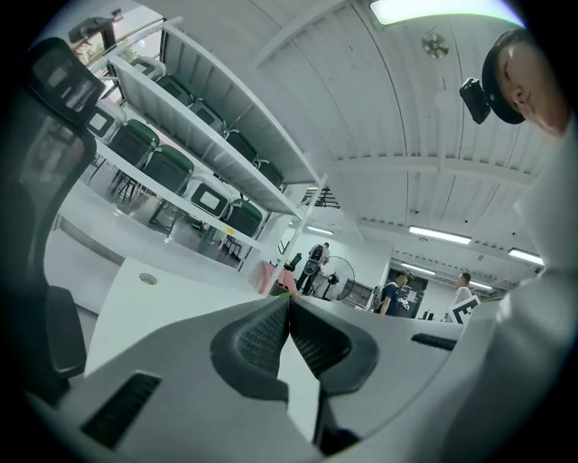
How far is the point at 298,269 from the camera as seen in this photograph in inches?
212.34

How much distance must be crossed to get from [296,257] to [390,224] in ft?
11.83

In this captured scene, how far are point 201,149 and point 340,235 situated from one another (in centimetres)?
508.5

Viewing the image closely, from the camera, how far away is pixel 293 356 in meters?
0.33

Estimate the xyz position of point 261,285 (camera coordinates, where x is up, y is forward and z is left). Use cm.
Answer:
(-65.8, 153.0, 31.3)

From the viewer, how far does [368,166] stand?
1814 mm

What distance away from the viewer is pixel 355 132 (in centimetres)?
161.1

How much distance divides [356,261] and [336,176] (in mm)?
3209

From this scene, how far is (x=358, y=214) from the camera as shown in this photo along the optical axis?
355.2 centimetres

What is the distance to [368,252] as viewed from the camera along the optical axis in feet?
14.20

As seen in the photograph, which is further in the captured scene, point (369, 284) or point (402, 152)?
point (369, 284)

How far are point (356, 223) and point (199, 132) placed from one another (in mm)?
3889

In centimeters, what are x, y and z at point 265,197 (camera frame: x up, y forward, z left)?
(30.9, 129.6, 22.3)

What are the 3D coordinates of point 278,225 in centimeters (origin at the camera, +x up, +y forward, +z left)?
(4.8, 168.4, 11.7)

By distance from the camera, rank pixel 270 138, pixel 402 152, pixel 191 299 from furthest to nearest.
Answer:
pixel 402 152 → pixel 270 138 → pixel 191 299

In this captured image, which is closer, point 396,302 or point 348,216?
point 396,302

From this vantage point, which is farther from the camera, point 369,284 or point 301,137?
point 369,284

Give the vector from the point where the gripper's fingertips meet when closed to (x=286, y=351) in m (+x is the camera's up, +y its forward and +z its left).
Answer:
(-0.334, 0.240, 0.012)

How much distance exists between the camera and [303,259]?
5479mm

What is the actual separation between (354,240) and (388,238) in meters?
1.22

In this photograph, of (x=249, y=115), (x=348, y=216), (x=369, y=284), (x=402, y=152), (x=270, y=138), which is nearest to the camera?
(x=249, y=115)

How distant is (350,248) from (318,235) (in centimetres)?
143.6

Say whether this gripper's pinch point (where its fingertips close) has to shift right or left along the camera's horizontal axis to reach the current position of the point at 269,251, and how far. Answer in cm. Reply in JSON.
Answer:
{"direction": "left", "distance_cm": 15.9}

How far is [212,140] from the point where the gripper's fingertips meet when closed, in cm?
91.8

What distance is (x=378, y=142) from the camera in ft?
5.08

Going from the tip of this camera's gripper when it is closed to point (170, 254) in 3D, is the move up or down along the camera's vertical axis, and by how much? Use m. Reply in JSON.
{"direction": "down", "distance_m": 0.131}

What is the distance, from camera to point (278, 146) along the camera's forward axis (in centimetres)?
113.1
